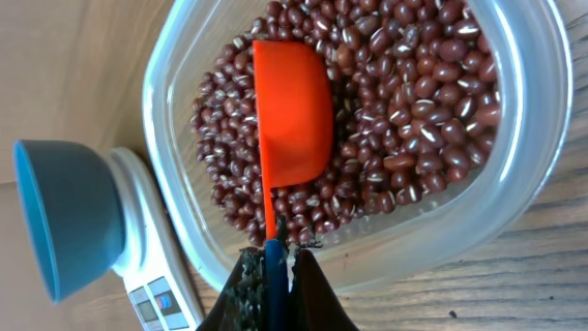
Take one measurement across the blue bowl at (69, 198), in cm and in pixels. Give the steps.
Actual span: about 13.9 cm
Edge pixels: (53, 141), (91, 281)
Apparent span = sqrt((91 - 53)^2 + (281 - 141)^2) = 145 px
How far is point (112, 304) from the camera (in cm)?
58.5
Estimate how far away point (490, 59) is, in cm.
8.7
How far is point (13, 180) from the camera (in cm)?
93.9
